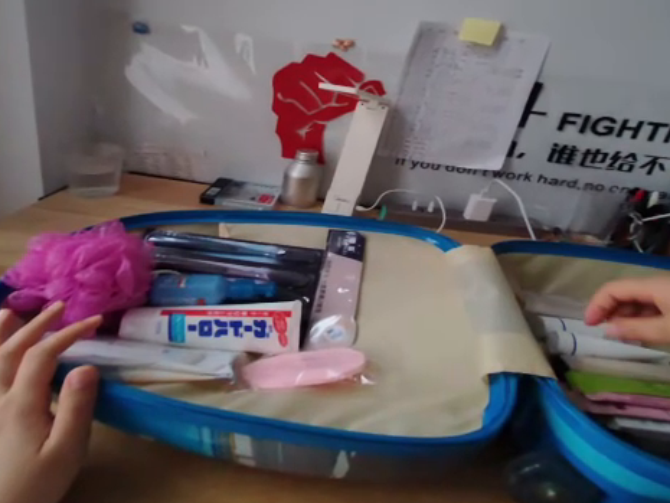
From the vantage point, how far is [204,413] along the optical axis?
12.61 inches

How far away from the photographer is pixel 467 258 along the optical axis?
49.4 cm

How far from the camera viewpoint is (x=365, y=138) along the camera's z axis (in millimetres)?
725

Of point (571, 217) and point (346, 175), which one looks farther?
point (571, 217)

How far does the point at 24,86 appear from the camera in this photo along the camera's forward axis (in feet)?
1.91

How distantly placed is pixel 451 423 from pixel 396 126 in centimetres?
59.4

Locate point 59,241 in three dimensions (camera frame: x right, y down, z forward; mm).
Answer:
(-241, -15, 411)

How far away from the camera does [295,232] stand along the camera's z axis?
0.56 m

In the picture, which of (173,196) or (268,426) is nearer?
(268,426)

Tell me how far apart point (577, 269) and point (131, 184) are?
732 millimetres

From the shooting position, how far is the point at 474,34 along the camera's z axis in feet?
1.97

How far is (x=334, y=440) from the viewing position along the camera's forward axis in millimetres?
320

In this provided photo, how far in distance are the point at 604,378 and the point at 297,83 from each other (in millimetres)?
638

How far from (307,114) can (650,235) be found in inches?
25.58

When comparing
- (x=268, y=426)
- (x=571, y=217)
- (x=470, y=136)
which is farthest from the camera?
(x=571, y=217)

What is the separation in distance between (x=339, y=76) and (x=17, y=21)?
18.00 inches

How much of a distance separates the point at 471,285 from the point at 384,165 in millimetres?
425

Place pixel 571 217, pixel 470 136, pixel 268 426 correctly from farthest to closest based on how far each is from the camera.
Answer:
pixel 571 217 > pixel 470 136 > pixel 268 426

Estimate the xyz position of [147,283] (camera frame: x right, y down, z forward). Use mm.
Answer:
(-171, 34, 443)

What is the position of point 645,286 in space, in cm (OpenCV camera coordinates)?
(22.9, 3.0, 35.9)

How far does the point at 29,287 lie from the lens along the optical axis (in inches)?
15.67

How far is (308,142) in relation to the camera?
78.3 cm
